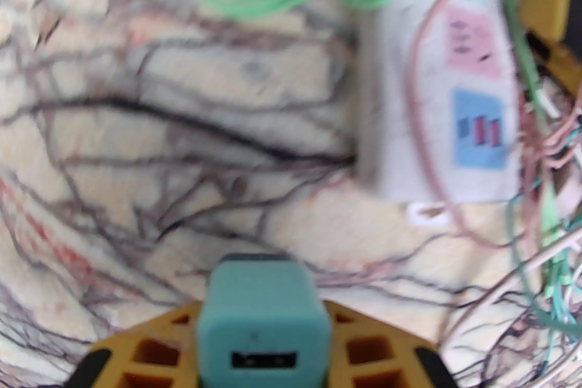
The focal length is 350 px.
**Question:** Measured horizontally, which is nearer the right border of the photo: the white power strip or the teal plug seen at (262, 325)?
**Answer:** the white power strip

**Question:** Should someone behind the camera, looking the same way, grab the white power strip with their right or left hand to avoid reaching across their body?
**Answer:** right

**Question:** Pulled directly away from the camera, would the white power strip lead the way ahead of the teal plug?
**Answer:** yes

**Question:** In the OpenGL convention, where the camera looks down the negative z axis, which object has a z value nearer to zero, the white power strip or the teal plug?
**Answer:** the teal plug

